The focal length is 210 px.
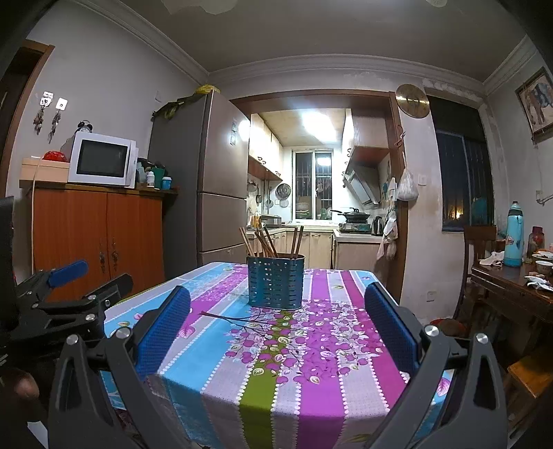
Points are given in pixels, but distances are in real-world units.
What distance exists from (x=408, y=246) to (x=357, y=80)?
1.543 meters

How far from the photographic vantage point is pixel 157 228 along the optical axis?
1.117m

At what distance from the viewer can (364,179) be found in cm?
238.4

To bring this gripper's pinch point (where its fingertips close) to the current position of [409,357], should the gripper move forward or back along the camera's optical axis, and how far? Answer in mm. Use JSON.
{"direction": "back", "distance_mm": 66}

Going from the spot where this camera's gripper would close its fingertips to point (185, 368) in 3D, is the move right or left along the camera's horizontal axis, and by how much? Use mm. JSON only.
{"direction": "left", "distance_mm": 152}

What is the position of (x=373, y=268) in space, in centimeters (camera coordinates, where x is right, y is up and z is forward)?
(89.9, -37.8, 182.6)

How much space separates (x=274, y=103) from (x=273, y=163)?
1464 mm

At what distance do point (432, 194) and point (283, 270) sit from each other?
1609 millimetres

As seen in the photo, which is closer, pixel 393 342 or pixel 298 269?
pixel 393 342

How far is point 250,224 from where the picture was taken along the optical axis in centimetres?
325.4

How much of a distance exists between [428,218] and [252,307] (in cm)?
161.6

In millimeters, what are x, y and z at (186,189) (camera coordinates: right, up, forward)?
(-558, 238, 1201)

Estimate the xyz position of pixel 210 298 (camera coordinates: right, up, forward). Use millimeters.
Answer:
(-199, -206, 582)

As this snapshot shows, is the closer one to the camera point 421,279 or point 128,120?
point 128,120

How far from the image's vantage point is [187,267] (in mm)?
1214

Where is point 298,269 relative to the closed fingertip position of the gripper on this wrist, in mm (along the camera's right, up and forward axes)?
(50, -67, 393)

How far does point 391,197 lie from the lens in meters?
1.608

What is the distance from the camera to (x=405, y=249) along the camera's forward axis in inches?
58.74

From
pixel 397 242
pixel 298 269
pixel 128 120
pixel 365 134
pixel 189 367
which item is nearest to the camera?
pixel 189 367

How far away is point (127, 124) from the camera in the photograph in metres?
1.099

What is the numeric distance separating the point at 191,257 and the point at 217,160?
0.620 meters

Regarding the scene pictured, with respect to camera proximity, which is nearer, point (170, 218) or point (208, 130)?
point (208, 130)

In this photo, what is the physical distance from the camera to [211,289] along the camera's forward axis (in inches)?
25.70

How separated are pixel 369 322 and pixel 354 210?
260.9 centimetres

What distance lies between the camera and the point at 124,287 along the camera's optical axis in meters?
0.137

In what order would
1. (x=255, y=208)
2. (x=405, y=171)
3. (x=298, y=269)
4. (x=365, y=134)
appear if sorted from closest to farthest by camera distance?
(x=298, y=269) < (x=405, y=171) < (x=365, y=134) < (x=255, y=208)

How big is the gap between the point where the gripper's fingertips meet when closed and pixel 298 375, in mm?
245
